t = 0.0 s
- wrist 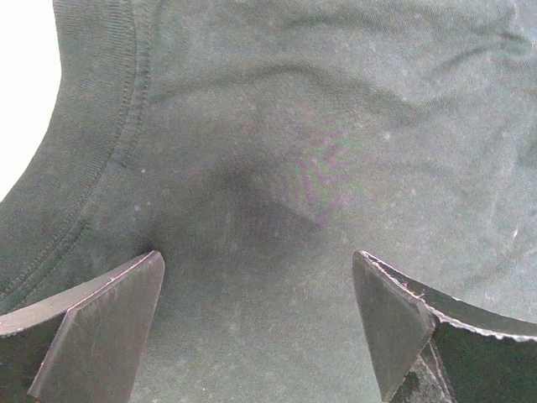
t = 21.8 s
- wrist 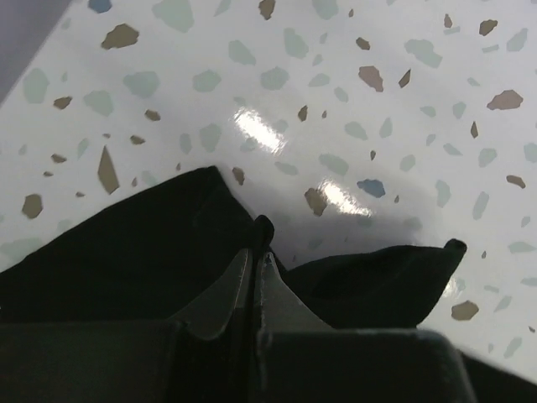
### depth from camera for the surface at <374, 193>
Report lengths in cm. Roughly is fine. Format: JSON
{"result_cm": 22}

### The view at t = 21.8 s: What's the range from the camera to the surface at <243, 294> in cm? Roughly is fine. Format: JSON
{"result_cm": 9}

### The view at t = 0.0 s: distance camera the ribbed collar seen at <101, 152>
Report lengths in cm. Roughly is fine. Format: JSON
{"result_cm": 13}

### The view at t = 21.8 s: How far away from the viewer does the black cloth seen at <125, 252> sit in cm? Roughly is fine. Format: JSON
{"result_cm": 23}

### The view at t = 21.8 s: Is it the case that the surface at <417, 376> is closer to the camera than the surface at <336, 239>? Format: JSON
{"result": true}

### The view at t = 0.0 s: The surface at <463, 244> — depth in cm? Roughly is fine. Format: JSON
{"result_cm": 20}

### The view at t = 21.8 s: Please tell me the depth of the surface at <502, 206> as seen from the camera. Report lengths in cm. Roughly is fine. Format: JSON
{"result_cm": 22}

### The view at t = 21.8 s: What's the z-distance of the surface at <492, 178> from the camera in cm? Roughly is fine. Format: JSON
{"result_cm": 22}

